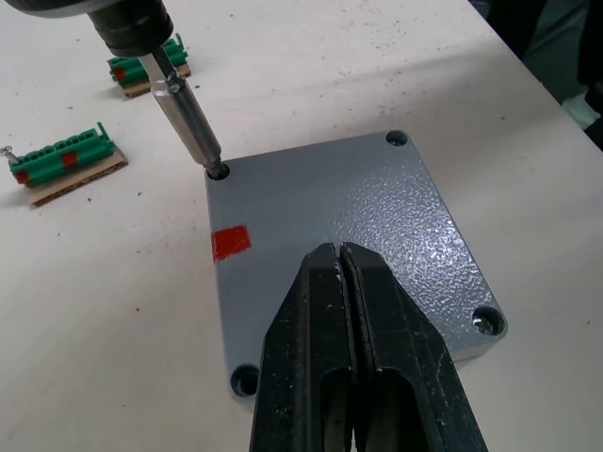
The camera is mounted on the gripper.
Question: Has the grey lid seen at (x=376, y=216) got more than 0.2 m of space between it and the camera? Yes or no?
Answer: no

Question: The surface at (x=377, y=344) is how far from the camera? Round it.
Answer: 0.06 m

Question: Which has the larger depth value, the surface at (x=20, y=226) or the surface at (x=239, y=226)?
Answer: the surface at (x=20, y=226)

